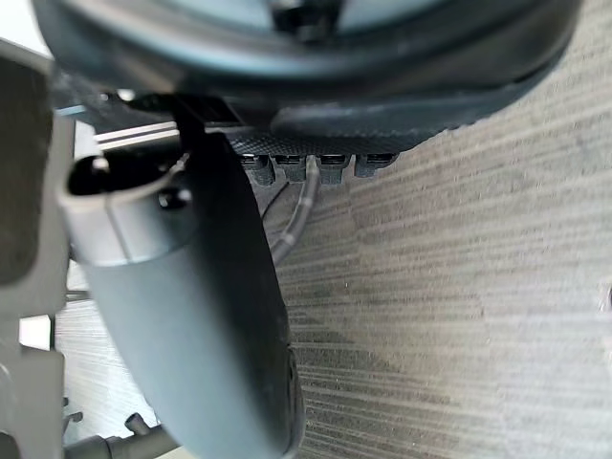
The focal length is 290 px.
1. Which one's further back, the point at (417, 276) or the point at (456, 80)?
Of the two, the point at (417, 276) and the point at (456, 80), the farther is the point at (417, 276).
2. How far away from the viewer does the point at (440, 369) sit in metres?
The point at (440, 369) lies at roughly 0.588 m from the camera.
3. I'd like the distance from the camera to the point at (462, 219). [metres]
The camera is separated from the point at (462, 219) by 0.574 m.
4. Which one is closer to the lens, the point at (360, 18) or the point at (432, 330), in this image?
Between the point at (360, 18) and the point at (432, 330), the lens is nearest to the point at (360, 18).
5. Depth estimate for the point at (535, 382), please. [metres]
The point at (535, 382) has a depth from the camera of 0.491 m.
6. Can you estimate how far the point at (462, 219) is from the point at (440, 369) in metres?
Measured in 3D, the distance from the point at (440, 369) to the point at (462, 219) is 0.308 m.
